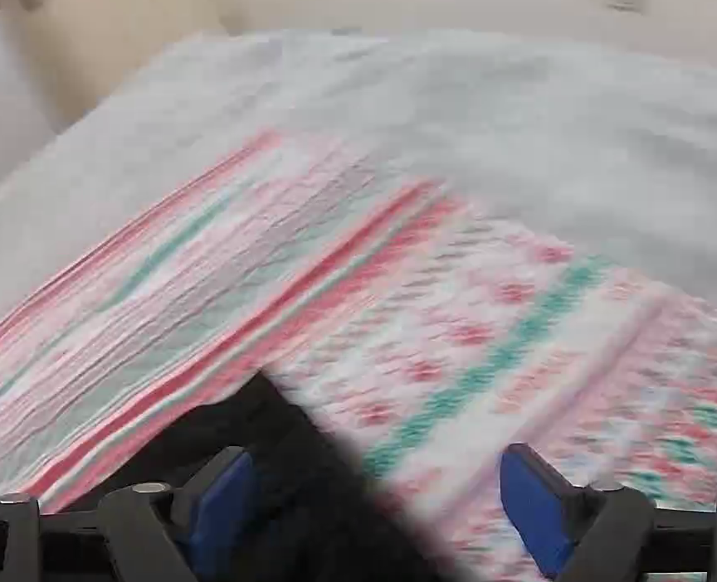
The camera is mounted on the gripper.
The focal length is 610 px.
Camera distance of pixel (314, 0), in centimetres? 189.7
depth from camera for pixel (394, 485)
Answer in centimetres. 23.5
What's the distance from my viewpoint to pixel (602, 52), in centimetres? 42.1
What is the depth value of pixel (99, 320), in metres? 0.458
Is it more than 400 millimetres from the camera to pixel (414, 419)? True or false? false
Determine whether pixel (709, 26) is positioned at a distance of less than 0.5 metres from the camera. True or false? false
